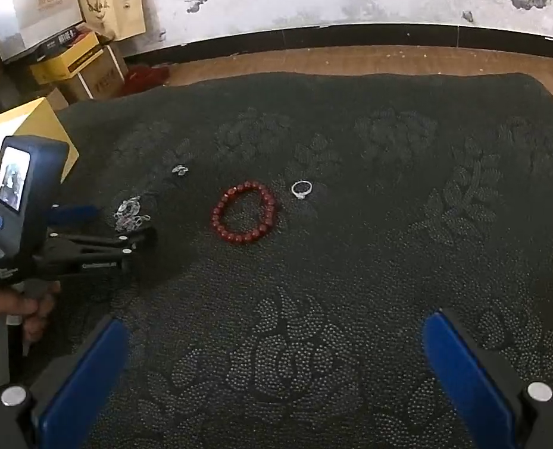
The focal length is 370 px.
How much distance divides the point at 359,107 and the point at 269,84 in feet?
0.473

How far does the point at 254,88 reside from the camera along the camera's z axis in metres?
0.484

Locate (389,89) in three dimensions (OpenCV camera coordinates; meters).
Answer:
(0.143, -0.170, 0.423)

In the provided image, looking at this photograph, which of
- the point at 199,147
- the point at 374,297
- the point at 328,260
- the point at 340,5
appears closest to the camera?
the point at 374,297

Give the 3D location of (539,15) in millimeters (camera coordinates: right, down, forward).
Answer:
(1159, -915, 1090)

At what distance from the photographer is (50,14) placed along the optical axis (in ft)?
3.916

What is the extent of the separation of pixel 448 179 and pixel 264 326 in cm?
21.1

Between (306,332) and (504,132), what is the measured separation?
0.995ft

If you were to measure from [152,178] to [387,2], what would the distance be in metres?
1.407

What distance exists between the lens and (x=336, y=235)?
0.977 feet

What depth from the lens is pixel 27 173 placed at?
0.220 meters

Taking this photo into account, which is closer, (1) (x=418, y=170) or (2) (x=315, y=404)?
(2) (x=315, y=404)

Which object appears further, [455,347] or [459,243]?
[459,243]

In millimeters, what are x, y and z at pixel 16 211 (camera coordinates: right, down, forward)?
(-195, -9, 223)

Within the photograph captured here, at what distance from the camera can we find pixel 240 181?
0.363 metres

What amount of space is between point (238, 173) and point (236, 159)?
0.023 metres

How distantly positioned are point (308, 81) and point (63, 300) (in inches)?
15.94

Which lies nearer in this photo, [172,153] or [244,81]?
[172,153]

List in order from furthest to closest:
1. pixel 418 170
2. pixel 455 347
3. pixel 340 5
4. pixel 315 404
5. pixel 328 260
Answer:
pixel 340 5 > pixel 418 170 > pixel 328 260 > pixel 315 404 > pixel 455 347

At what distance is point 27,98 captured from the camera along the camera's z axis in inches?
51.03

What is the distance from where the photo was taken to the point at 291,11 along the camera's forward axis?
142.4cm

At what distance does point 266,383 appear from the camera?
230mm

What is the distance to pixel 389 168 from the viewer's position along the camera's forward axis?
0.334 metres
